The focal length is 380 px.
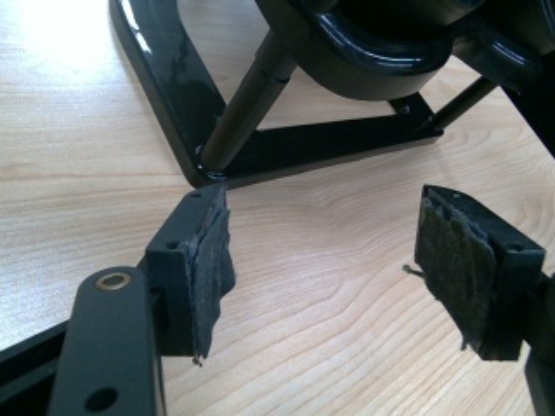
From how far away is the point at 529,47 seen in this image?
0.234m

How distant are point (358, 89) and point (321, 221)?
10.3 cm

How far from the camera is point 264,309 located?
0.181 m

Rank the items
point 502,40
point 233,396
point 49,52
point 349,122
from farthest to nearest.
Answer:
point 349,122, point 502,40, point 49,52, point 233,396

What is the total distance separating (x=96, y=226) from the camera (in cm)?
16.1

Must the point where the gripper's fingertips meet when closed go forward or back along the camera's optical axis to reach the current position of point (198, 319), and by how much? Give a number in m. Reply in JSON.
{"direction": "back", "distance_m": 0.035}

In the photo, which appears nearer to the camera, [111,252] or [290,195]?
[111,252]

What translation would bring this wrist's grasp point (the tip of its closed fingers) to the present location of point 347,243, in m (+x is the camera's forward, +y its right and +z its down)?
(0.119, 0.031, 0.014)

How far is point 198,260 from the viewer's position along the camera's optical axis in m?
0.076

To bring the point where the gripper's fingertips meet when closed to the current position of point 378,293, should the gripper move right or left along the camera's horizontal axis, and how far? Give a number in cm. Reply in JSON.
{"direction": "right", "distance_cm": 4.9}

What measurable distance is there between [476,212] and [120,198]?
0.145 meters

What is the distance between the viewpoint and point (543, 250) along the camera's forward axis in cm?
6.9

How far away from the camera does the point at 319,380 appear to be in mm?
177

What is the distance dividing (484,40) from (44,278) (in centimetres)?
25.4

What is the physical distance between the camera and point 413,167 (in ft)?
1.042

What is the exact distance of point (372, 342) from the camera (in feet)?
0.667

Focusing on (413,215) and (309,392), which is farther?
(413,215)

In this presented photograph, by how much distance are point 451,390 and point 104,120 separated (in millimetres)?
241

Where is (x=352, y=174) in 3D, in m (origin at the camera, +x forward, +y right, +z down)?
(0.269, 0.054, -0.024)

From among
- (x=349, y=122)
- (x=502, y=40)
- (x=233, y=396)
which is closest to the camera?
(x=233, y=396)

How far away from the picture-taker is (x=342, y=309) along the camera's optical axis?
0.671 feet

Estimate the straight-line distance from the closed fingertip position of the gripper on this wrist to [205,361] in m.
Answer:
0.082

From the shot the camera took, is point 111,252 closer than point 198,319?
No

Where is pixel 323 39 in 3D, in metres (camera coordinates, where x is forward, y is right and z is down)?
(0.126, 0.016, -0.057)

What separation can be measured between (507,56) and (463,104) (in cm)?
10.4

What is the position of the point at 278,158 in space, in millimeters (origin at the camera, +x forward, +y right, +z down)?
(223, 1, -29)

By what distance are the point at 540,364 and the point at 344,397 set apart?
130 mm
